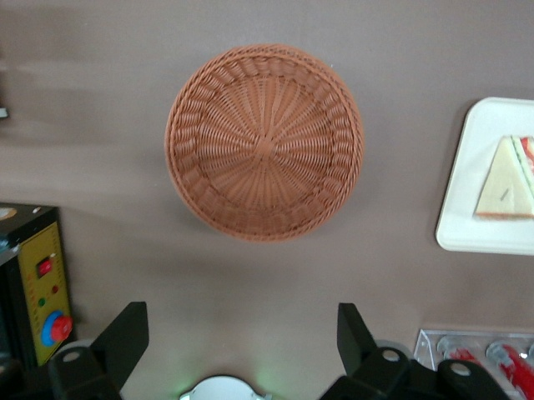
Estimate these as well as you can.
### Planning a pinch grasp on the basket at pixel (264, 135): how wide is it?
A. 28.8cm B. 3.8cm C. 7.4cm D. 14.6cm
A. 28.8cm

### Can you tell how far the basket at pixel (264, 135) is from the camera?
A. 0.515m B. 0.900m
A. 0.515m

